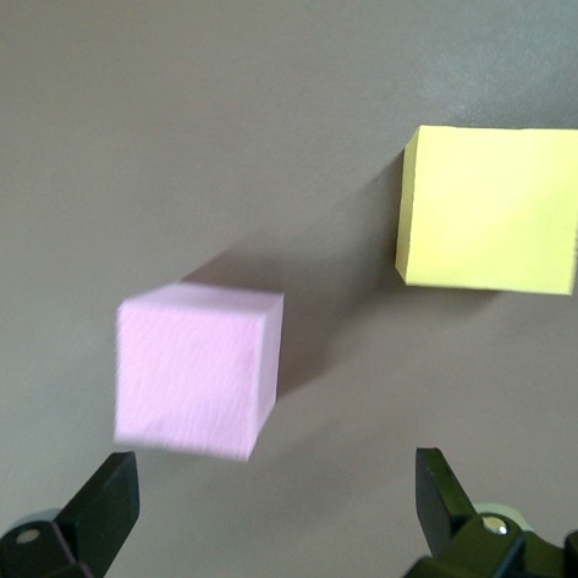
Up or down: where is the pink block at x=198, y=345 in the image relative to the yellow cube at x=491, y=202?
Down.
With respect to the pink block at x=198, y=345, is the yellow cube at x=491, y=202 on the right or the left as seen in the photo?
Right.
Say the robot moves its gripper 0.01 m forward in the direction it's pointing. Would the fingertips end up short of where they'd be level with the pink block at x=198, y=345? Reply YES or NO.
YES.
